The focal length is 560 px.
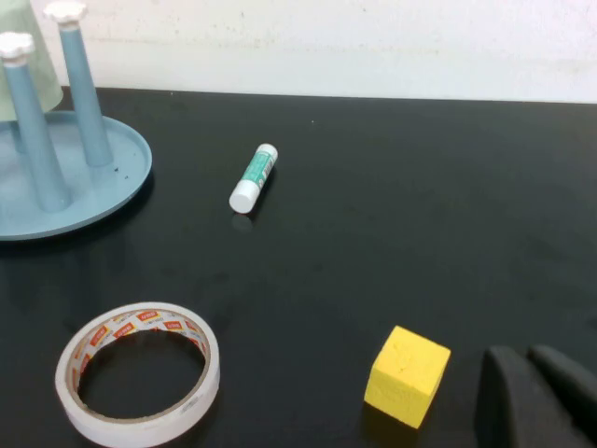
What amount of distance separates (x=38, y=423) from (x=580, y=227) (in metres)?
0.437

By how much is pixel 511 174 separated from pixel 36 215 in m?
0.424

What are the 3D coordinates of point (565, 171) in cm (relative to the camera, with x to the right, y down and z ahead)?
(26.4, -5.8, 54.6)

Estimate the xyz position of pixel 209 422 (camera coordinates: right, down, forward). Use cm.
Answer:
(-4.7, 11.2, 33.1)

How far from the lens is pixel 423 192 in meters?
0.511

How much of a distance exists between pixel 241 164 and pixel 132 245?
14.0 centimetres

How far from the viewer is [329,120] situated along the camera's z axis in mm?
603

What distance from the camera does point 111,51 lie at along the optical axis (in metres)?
0.642

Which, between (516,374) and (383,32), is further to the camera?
(383,32)

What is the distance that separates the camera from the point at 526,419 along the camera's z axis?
8.5 cm

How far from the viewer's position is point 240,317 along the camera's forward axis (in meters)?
0.392

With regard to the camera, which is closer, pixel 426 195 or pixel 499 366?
pixel 499 366

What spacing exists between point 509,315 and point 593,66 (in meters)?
0.390

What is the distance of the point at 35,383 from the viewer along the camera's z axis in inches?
13.67

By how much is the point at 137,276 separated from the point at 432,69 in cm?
42.1

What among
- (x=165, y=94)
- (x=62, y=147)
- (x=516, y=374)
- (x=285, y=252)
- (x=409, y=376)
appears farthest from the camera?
(x=165, y=94)

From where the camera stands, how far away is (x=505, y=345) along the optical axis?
1.265 ft

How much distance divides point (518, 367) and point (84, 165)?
475mm

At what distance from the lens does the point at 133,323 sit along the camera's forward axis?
37.1cm

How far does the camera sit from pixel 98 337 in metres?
0.359

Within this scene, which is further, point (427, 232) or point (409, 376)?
point (427, 232)

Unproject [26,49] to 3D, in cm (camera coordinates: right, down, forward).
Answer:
(-18.0, -12.4, 38.9)

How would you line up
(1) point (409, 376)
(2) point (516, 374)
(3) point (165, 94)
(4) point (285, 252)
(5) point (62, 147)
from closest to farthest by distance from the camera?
(2) point (516, 374) → (1) point (409, 376) → (4) point (285, 252) → (5) point (62, 147) → (3) point (165, 94)
